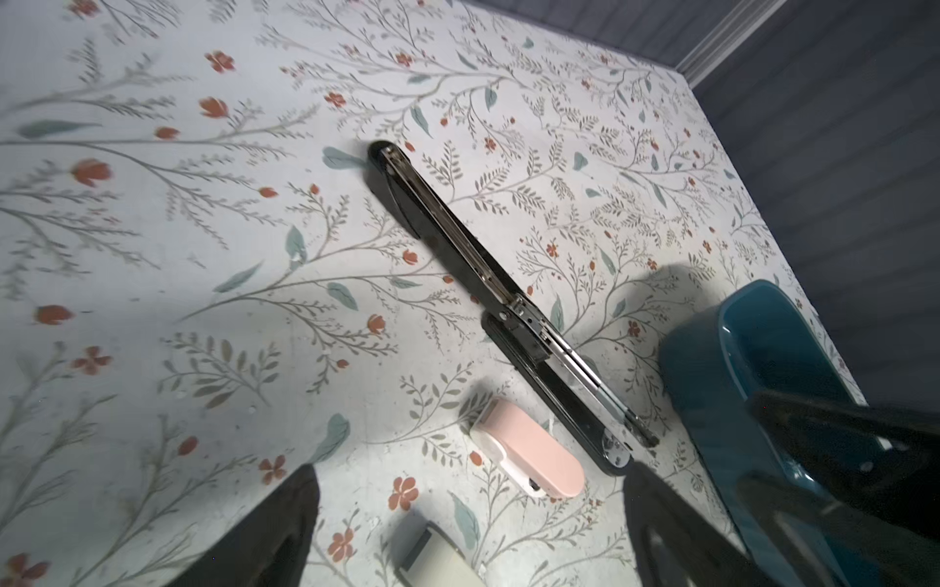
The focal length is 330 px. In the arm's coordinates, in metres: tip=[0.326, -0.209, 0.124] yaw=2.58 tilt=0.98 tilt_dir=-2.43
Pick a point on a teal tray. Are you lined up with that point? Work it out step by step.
Teal tray: at (753, 356)
Spot straight below the gripper: (387, 475)
Error right in the image: about 0.382 m
Error up in the image: about 0.102 m
Image right, in the arm's axes = (cos(yaw), sin(yaw)) = (cos(2.58), sin(2.58)) = (-0.846, 0.533)
Image up, in the arm's axes = (-sin(yaw), cos(yaw)) = (-0.533, -0.846)
Move = error right * image right + error up * image up = 0.382 * (-0.846, 0.533) + 0.102 * (-0.533, -0.846) = (-0.378, 0.117) m
Target = tip + move = (0.326, -0.209) + (-0.378, 0.117) = (-0.052, -0.092) m
Length of the move = sqrt((-0.378)^2 + 0.117^2) = 0.396 m
Lined up (within 0.02 m)? 0.396 >= 0.02, so no
